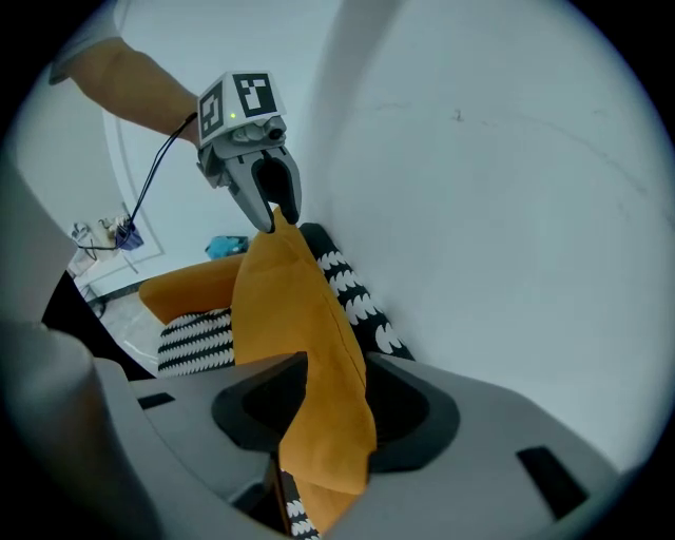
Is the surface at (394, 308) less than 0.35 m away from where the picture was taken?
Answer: Yes
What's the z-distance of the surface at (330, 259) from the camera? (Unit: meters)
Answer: 0.361 m
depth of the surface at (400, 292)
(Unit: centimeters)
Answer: 23.1 cm
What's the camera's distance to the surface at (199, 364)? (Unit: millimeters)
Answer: 374 mm
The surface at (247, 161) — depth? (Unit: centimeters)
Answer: 14.2 cm
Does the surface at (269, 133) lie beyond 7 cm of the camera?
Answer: Yes
